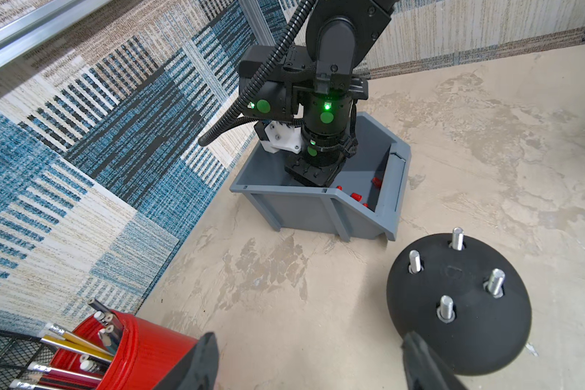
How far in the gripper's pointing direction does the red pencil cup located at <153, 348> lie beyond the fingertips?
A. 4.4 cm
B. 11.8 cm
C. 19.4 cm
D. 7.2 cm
B. 11.8 cm

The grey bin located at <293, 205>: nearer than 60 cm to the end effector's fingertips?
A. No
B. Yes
B. Yes

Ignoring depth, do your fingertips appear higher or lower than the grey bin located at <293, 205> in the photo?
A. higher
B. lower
B. lower

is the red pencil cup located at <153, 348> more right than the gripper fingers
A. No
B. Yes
A. No

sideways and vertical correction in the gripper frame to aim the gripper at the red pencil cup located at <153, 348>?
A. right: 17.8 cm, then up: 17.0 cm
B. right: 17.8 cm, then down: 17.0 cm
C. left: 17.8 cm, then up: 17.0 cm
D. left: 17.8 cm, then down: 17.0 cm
D. left: 17.8 cm, then down: 17.0 cm

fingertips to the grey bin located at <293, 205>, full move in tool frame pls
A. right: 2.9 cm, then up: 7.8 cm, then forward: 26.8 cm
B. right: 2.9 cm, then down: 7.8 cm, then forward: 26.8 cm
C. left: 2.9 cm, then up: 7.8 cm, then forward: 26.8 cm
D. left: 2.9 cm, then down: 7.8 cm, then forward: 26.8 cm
D. left: 2.9 cm, then down: 7.8 cm, then forward: 26.8 cm

